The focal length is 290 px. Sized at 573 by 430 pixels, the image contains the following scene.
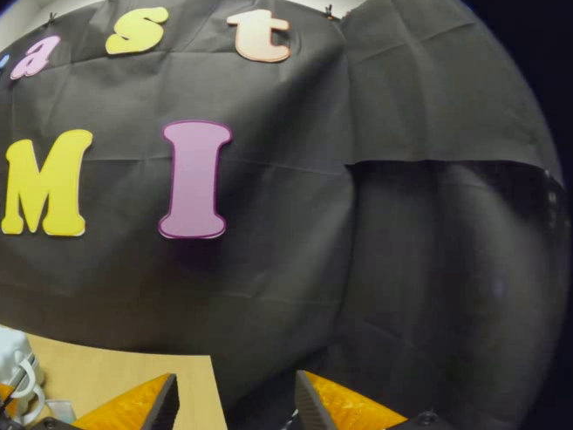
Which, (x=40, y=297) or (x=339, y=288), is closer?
(x=40, y=297)

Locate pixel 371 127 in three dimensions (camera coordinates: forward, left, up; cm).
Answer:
(76.7, -24.9, 29.0)

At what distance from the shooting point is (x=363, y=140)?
2.597 ft

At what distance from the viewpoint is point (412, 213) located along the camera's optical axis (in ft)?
2.218

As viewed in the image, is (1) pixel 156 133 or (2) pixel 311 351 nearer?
(1) pixel 156 133

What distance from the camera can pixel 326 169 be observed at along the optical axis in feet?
2.733

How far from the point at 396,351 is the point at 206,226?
60.3 centimetres

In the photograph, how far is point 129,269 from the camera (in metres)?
0.612

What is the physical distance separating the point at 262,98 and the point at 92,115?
449mm

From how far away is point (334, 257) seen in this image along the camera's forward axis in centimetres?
84.3

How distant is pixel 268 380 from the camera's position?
0.779 m

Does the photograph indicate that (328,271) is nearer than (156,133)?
No

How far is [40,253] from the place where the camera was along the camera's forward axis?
522mm

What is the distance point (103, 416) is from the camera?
0.064 metres

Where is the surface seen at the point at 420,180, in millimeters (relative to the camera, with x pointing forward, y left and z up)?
(657, -334, 113)

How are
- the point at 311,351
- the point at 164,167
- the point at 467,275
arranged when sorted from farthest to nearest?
the point at 311,351 → the point at 164,167 → the point at 467,275

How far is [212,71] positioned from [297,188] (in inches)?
17.50

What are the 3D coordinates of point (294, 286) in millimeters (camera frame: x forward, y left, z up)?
(790, -26, -226)

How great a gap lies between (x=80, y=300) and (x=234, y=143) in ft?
1.998

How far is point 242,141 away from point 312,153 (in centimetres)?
20.7

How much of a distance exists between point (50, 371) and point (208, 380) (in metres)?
0.428

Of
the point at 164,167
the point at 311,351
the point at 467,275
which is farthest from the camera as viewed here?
the point at 311,351

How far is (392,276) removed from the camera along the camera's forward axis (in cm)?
69.9
